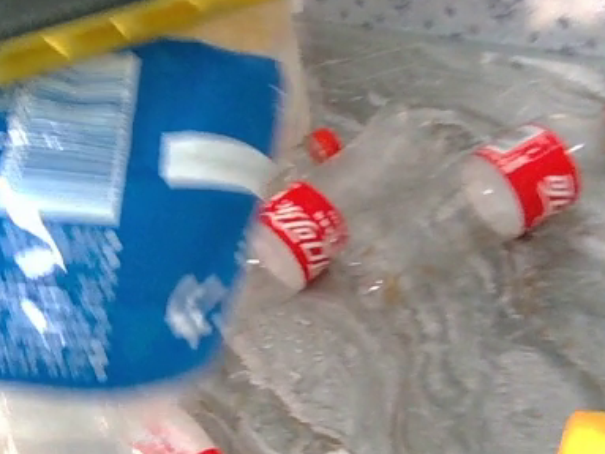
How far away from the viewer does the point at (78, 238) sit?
0.108 m, roughly.
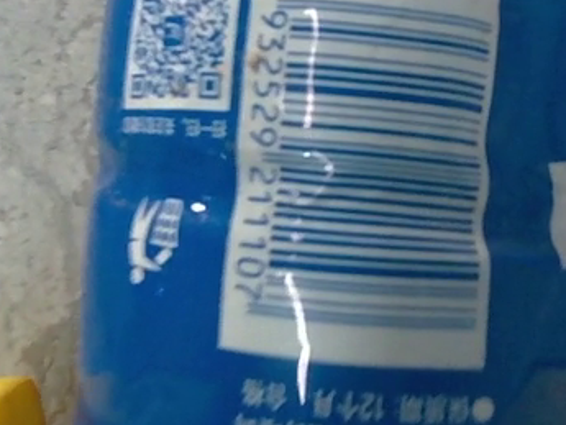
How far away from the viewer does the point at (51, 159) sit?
0.108 m, roughly.
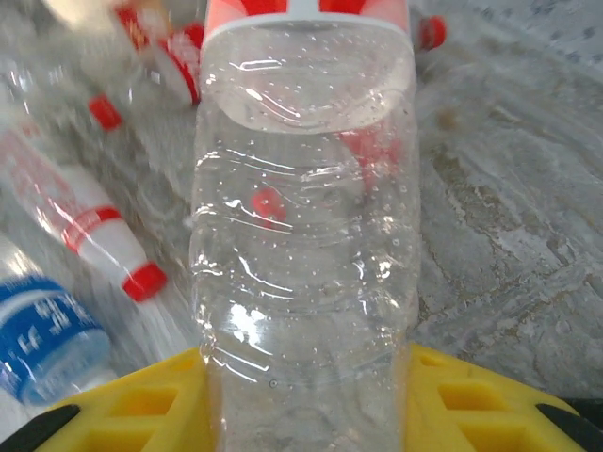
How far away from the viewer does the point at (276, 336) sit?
0.078 m, roughly.
